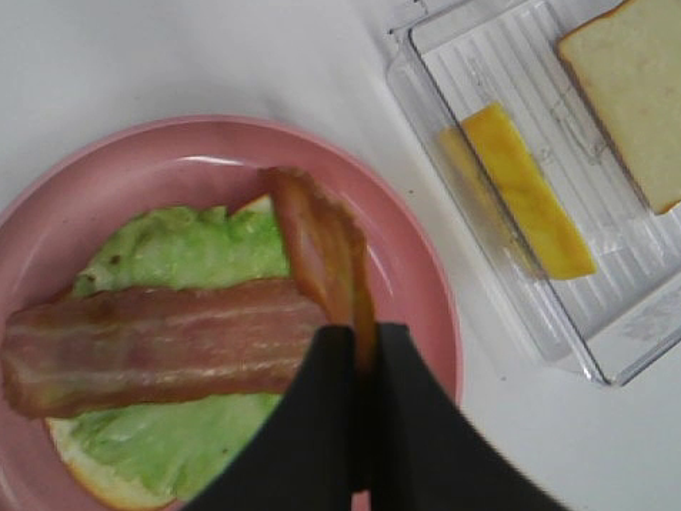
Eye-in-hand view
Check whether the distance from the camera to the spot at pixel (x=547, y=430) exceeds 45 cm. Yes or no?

No

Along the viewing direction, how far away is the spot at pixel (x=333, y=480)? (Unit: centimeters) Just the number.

8

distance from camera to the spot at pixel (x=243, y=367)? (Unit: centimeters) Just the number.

29

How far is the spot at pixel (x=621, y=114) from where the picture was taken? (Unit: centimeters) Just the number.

37

